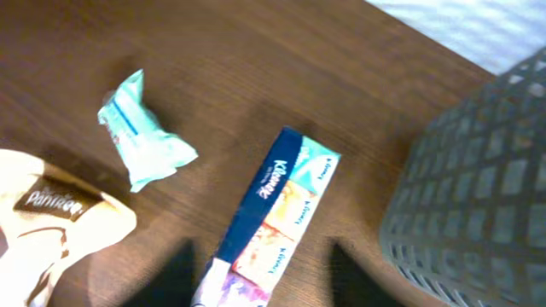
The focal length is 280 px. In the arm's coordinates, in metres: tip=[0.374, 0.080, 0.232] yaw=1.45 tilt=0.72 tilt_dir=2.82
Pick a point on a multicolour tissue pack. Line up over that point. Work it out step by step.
Multicolour tissue pack: at (271, 218)
Going straight down, the gripper lands at: (239, 233)
Error right in the image ≈ 0.033 m
Error up in the image ≈ 0.014 m
Image right, in the arm's axes = (cos(yaw), sin(yaw)) = (cos(1.45), sin(1.45)) = (0.121, 0.993)
Image up, in the arm's axes = (-sin(yaw), cos(yaw)) = (-0.993, 0.121)
Move = error right × image right + error up × image up = 0.033 × (0.121, 0.993) + 0.014 × (-0.993, 0.121) = (-0.010, 0.034) m
New position = tip + move = (0.374, 0.080) + (-0.010, 0.034) = (0.364, 0.114) m
Distance to move = √((-0.010)² + 0.034²) = 0.035 m
Lined up to begin with (within 0.02 m)? 0.035 ≥ 0.02, so no
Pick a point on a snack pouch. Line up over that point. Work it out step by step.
Snack pouch: at (63, 220)
Going straight down, the gripper lands at: (239, 233)
Error right in the image ≈ -0.169 m
Error up in the image ≈ 0.011 m
Image right, in the arm's axes = (cos(yaw), sin(yaw)) = (cos(1.45), sin(1.45)) = (0.121, 0.993)
Image up, in the arm's axes = (-sin(yaw), cos(yaw)) = (-0.993, 0.121)
Move = error right × image right + error up × image up = -0.169 × (0.121, 0.993) + 0.011 × (-0.993, 0.121) = (-0.031, -0.166) m
New position = tip + move = (0.374, 0.080) + (-0.031, -0.166) = (0.343, -0.086) m
Distance to move = √((-0.031)² + (-0.166)²) = 0.169 m
Lined up to begin with (within 0.02 m)? 0.169 ≥ 0.02, so no
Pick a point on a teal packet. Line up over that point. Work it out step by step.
Teal packet: at (154, 152)
Going straight down, the gripper lands at: (239, 233)
Error right in the image ≈ -0.090 m
Error up in the image ≈ 0.080 m
Image right, in the arm's axes = (cos(yaw), sin(yaw)) = (cos(1.45), sin(1.45)) = (0.121, 0.993)
Image up, in the arm's axes = (-sin(yaw), cos(yaw)) = (-0.993, 0.121)
Move = error right × image right + error up × image up = -0.090 × (0.121, 0.993) + 0.080 × (-0.993, 0.121) = (-0.090, -0.080) m
New position = tip + move = (0.374, 0.080) + (-0.090, -0.080) = (0.284, 0.000) m
Distance to move = √((-0.090)² + (-0.080)²) = 0.120 m
Lined up to begin with (within 0.02 m)? 0.120 ≥ 0.02, so no
